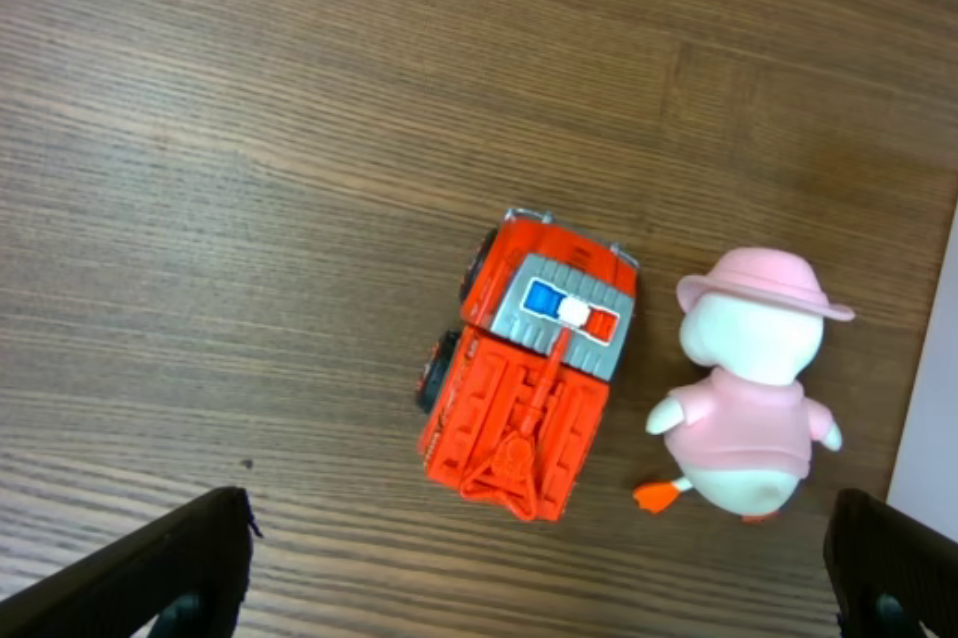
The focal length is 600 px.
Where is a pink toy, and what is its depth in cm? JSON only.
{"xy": [740, 422], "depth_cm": 22.0}
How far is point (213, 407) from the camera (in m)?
0.229
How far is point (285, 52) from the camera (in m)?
0.233
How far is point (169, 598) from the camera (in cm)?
7.5
